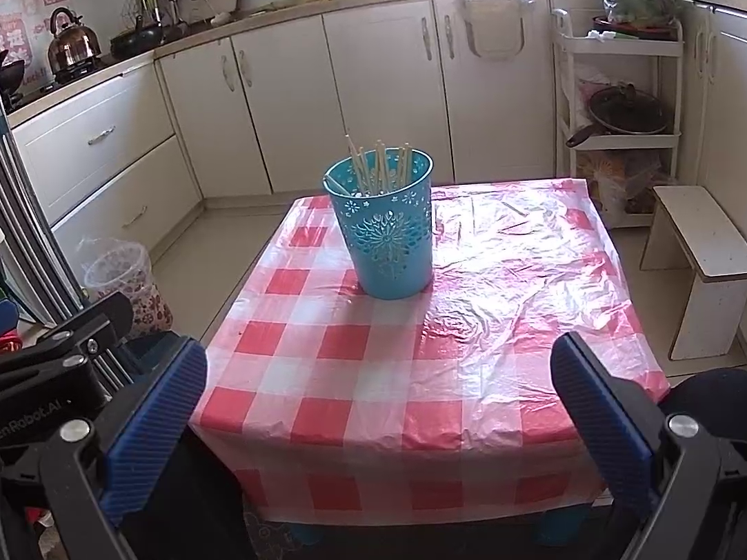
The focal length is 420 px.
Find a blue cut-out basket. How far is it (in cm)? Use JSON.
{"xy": [388, 231], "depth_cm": 47.7}
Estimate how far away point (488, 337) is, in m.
0.45
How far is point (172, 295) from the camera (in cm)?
135.2
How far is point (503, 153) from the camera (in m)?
1.44
